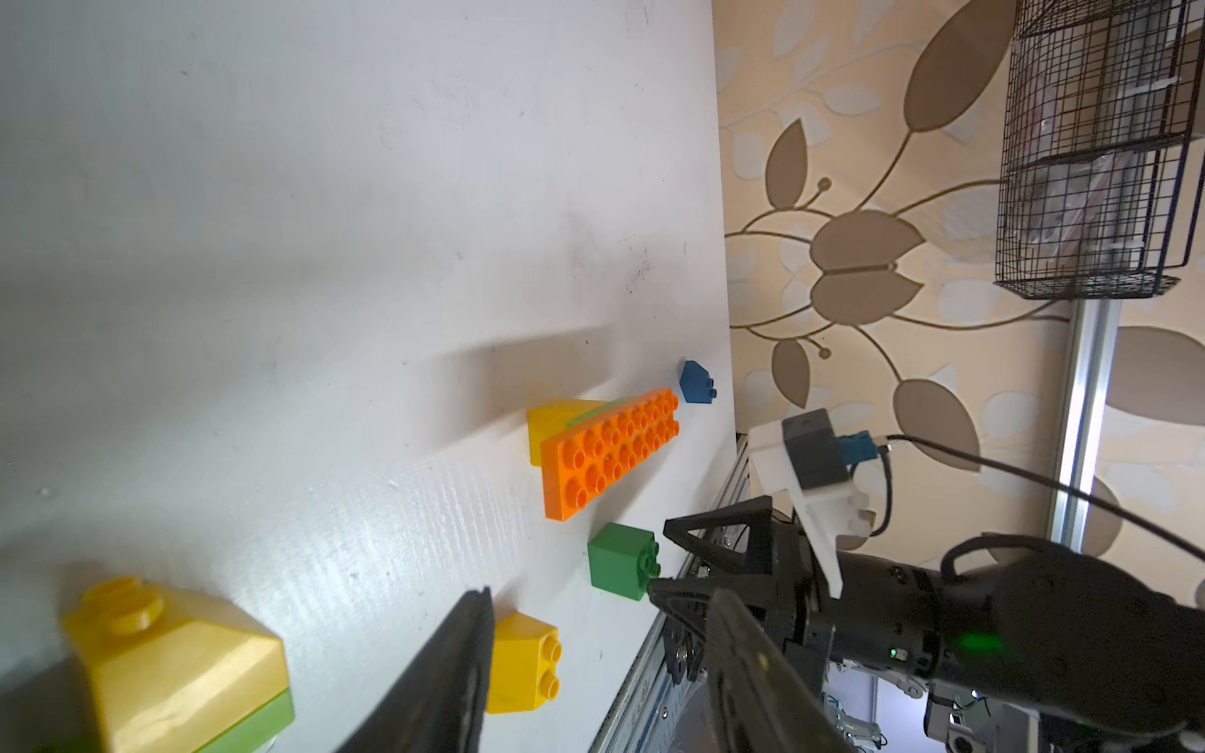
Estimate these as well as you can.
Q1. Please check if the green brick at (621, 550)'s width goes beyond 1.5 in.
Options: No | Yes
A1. Yes

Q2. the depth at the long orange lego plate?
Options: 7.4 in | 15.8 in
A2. 7.4 in

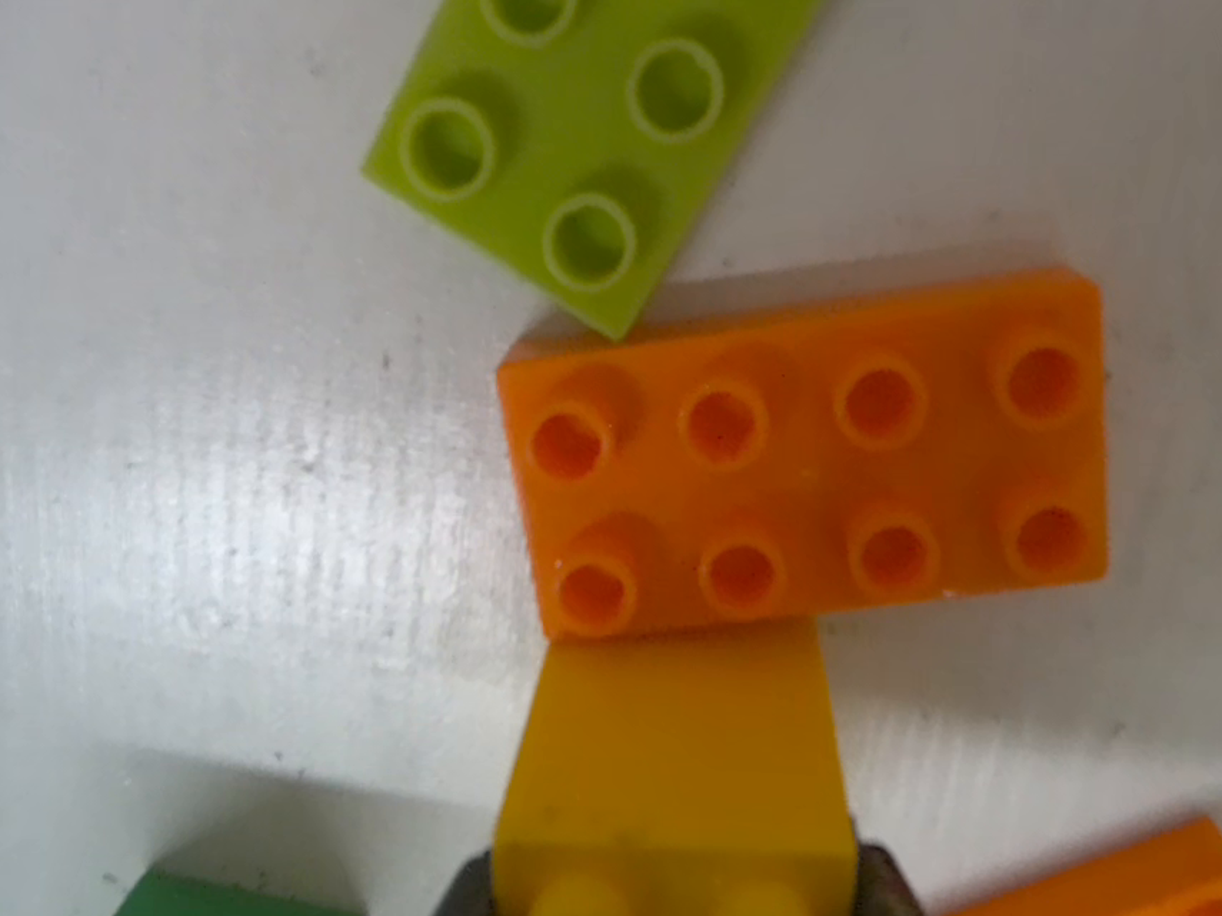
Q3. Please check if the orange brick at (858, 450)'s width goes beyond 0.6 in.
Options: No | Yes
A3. Yes

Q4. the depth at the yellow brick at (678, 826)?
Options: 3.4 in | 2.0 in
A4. 3.4 in

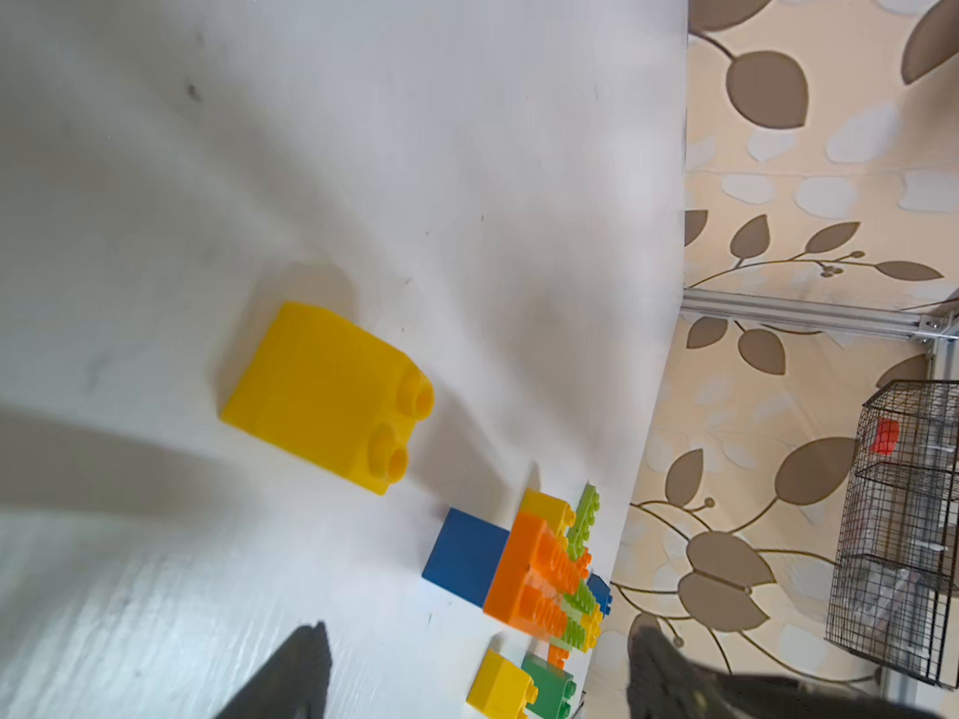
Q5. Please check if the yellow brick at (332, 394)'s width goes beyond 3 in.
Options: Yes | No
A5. No

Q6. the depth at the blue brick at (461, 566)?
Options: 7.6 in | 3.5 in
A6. 7.6 in

